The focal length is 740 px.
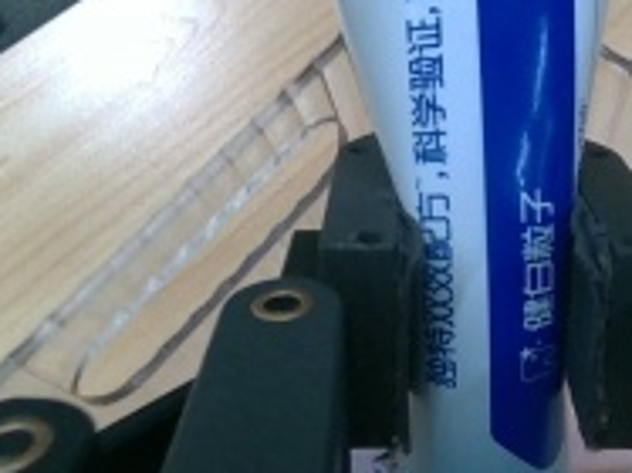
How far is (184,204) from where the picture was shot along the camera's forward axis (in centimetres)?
24.4

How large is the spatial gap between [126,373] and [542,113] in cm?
16.9

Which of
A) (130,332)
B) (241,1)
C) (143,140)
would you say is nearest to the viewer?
(130,332)

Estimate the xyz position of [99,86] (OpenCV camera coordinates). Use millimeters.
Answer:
(-77, -55, 276)

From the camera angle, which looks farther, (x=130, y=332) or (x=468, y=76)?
(x=130, y=332)

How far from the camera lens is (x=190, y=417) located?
6.3cm

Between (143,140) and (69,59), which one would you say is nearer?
(143,140)

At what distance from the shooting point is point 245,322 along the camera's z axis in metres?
0.074

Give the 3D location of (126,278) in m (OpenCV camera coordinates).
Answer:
(-0.057, 0.013, 0.236)

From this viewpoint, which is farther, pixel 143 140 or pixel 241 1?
pixel 241 1

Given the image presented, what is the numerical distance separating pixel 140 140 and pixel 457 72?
0.196 meters

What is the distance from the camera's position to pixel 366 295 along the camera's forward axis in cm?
8.0

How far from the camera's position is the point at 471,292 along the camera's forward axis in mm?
85

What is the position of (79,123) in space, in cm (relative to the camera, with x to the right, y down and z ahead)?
(-8.1, -4.0, 27.0)

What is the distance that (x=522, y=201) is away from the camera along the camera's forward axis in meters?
0.082

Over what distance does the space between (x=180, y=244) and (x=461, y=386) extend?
161 millimetres

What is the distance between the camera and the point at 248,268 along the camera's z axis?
0.227 metres

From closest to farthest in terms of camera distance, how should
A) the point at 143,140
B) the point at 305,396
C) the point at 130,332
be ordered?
the point at 305,396 → the point at 130,332 → the point at 143,140

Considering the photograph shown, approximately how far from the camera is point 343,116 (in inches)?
9.70

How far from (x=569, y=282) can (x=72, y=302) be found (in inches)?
7.20

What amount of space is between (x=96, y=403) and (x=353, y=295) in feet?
0.516

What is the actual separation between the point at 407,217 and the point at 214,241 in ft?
0.508

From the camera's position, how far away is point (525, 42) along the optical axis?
0.254ft
